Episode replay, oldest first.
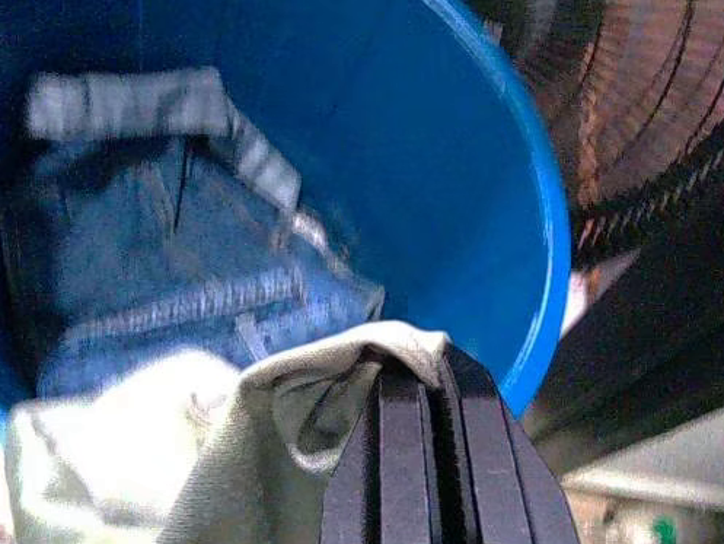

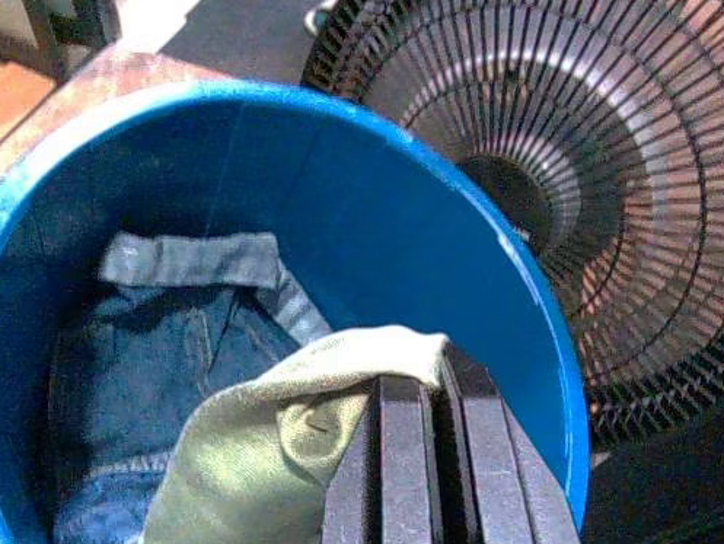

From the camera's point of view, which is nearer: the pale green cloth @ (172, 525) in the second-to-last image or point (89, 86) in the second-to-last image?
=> pale green cloth @ (172, 525) in the second-to-last image
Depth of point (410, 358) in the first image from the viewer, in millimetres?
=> 91
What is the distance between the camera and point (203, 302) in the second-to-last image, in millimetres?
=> 366
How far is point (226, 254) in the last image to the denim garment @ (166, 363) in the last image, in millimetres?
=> 83
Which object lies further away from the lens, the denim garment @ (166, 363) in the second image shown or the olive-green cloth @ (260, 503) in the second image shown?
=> denim garment
